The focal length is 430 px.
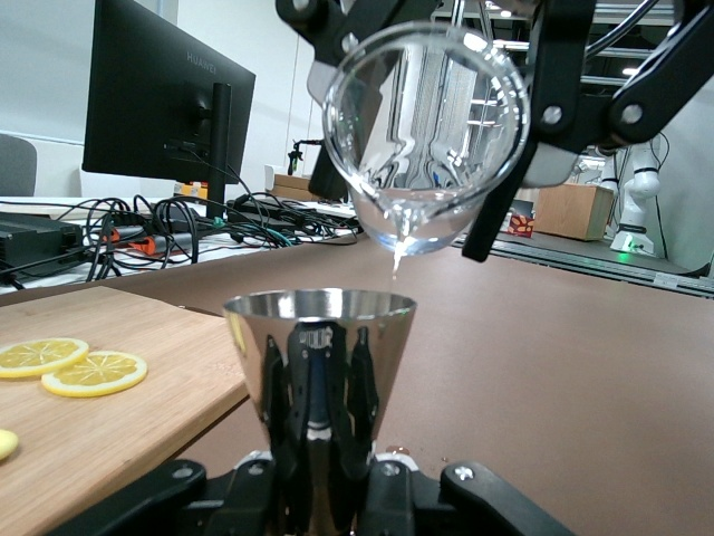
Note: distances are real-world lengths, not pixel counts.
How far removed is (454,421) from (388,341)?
0.26 m

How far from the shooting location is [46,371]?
10.60 inches

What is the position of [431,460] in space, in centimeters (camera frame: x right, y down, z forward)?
(4.5, 12.0, 27.6)

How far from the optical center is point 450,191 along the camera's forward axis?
0.22 meters

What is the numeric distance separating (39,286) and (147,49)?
1.868 ft

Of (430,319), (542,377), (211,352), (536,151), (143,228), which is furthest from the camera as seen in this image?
(143,228)

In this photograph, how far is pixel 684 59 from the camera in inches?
6.95

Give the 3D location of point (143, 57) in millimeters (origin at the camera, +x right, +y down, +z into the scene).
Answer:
(-417, -412, 819)

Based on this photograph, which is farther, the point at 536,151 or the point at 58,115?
the point at 58,115

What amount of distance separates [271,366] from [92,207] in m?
0.77

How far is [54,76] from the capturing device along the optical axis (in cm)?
215.5

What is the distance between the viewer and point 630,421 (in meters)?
0.37

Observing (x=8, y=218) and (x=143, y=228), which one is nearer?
(x=8, y=218)

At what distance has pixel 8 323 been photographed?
0.34 metres

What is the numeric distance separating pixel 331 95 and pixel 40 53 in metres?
2.61

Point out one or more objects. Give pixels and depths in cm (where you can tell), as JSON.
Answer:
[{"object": "beaker", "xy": [424, 134]}, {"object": "small cone-shaped metal cup", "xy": [320, 357], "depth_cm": 9.2}]

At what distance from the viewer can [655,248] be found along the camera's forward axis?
219.5 centimetres

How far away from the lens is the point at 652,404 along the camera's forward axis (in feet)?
1.35
